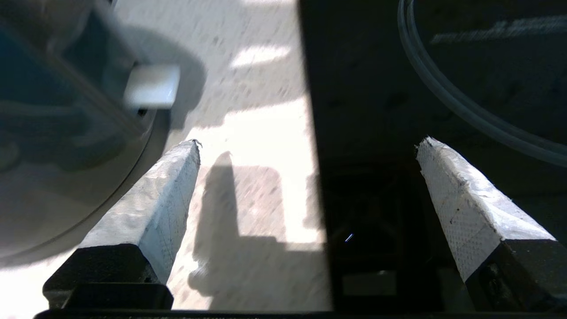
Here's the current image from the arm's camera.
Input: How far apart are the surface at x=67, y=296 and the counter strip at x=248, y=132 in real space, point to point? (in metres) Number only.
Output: 0.116
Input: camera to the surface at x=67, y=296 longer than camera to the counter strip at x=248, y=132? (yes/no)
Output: no
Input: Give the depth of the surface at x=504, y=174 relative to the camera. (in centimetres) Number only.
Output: 14.3
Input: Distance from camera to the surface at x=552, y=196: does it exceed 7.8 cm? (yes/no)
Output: yes
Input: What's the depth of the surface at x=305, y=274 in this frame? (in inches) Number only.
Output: 5.2
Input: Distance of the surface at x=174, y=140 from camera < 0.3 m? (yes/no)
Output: yes
